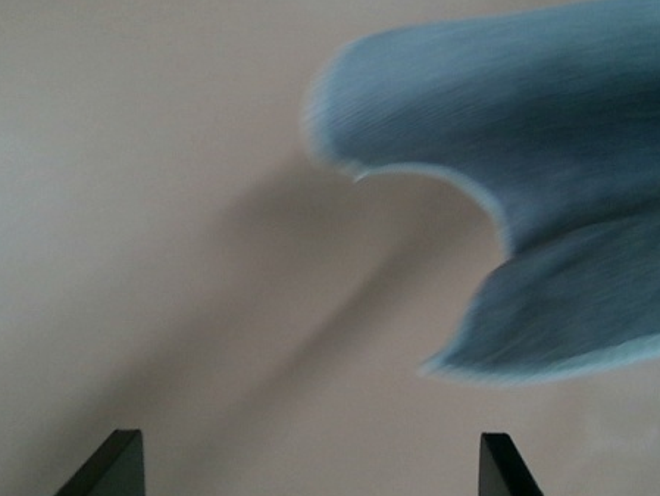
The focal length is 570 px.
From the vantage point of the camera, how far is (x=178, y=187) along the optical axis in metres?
0.46

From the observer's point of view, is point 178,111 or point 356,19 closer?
point 178,111

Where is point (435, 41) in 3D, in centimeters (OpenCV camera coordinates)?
(4.6, -8.9, 24.1)

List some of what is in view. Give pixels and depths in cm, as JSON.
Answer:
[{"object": "towel", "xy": [610, 224], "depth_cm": 25.5}]

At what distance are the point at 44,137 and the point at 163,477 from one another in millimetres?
272

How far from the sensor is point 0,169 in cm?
40.3

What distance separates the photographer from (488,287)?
0.27 m

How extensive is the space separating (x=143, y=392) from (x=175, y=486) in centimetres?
8.0

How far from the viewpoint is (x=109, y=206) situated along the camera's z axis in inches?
17.18

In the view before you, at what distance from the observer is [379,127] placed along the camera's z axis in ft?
0.82

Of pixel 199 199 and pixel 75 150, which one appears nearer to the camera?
pixel 75 150

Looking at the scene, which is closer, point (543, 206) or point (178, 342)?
point (543, 206)

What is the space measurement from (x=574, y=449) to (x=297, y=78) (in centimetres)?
53.1

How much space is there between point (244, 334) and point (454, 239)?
24.4 cm

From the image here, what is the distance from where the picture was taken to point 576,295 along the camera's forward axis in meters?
0.24

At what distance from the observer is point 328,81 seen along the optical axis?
25.7 cm

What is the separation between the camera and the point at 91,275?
1.412 feet

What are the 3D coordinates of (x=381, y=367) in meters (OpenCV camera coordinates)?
(0.050, 0.114, 0.548)
